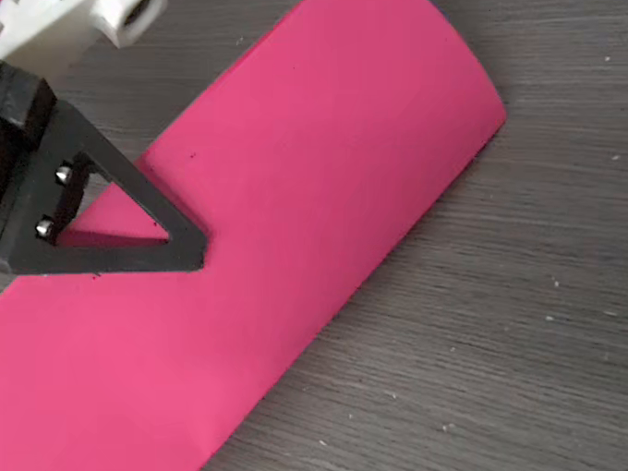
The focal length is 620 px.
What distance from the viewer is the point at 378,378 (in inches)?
11.48

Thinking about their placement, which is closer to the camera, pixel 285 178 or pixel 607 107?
pixel 285 178

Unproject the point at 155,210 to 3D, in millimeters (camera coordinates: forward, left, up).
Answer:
(237, 64, 9)

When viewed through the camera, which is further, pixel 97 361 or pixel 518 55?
pixel 518 55

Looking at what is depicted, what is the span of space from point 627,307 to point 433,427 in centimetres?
8.8

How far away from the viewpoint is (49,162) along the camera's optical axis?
0.727ft

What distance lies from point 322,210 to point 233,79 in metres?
0.063

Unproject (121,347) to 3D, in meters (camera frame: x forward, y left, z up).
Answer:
(0.239, 0.078, -0.042)

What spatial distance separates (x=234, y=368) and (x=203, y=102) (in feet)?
0.338

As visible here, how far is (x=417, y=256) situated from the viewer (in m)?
0.305

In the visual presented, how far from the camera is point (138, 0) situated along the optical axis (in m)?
0.247

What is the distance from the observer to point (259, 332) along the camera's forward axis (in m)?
0.255

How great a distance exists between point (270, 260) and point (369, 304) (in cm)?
6.8

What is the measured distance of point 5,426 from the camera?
0.226 m

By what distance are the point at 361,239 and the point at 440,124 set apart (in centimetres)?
6.0

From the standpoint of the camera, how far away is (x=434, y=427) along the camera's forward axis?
0.906ft

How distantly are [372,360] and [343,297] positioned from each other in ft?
0.137

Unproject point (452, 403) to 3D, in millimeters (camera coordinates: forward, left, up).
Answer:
(277, -56, -67)

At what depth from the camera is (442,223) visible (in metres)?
0.306

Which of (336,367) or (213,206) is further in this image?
(336,367)

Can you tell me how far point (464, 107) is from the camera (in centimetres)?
29.0
